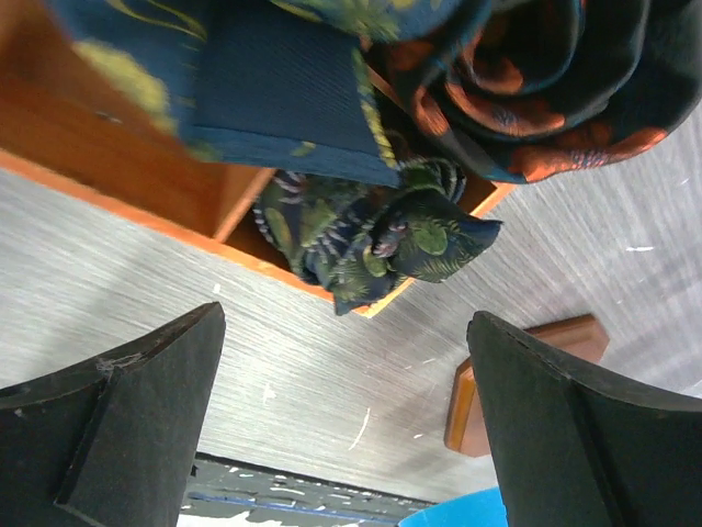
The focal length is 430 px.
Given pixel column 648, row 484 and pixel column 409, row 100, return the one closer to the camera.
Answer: Pixel column 648, row 484
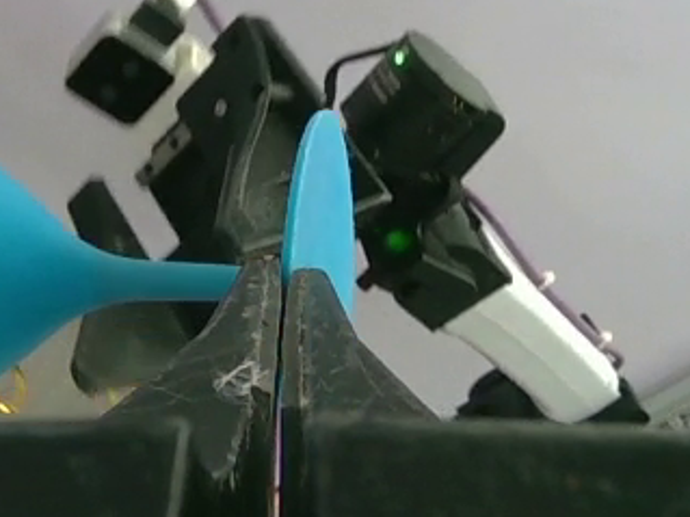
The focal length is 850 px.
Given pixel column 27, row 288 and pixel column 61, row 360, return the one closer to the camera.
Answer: Pixel column 27, row 288
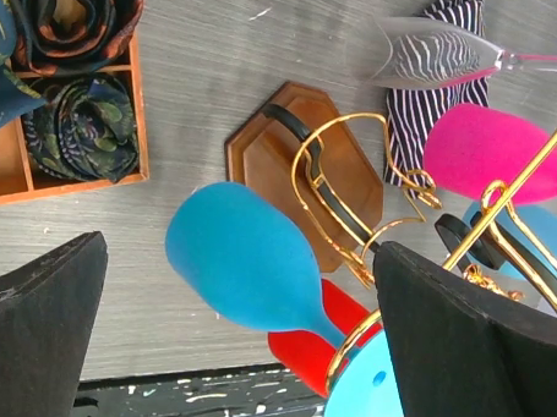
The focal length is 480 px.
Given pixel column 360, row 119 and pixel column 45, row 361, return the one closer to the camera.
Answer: Pixel column 45, row 361
